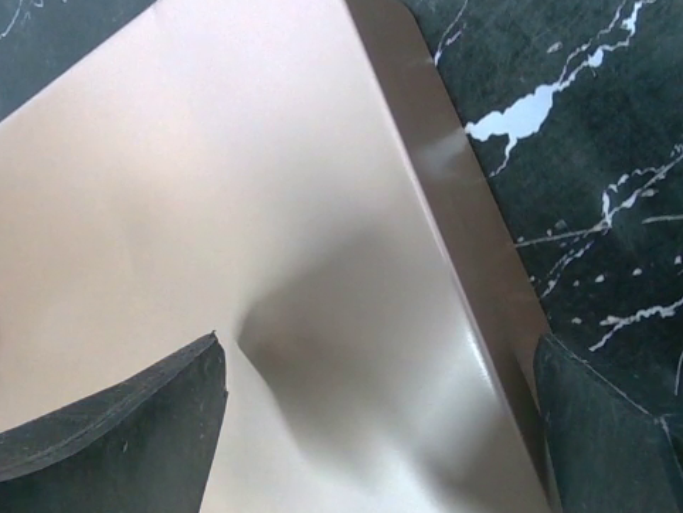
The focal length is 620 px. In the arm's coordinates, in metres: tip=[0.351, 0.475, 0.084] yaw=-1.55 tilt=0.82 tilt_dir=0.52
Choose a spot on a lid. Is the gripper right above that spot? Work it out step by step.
Lid: pixel (142, 200)
Going straight down, the gripper lands at: (381, 342)
Gap right in the picture ≈ -0.066 m
Gap up in the picture ≈ 0.033 m
Picture right, in the arm's axes = (cos(yaw), sin(yaw)) = (cos(-1.55), sin(-1.55)) = (0.021, -1.000)
Picture up, in the arm's axes = (-sin(yaw), cos(yaw)) = (1.000, 0.021)
Move = gap right · picture right + gap up · picture up = -0.066 · (0.021, -1.000) + 0.033 · (1.000, 0.021) = (0.032, 0.067) m
Target = tip + move = (0.351, 0.475) + (0.032, 0.067) = (0.383, 0.542) m
Distance to move = √(0.032² + 0.067²) = 0.074 m
Lined up (within 0.02 m)? 0.074 ≥ 0.02, so no
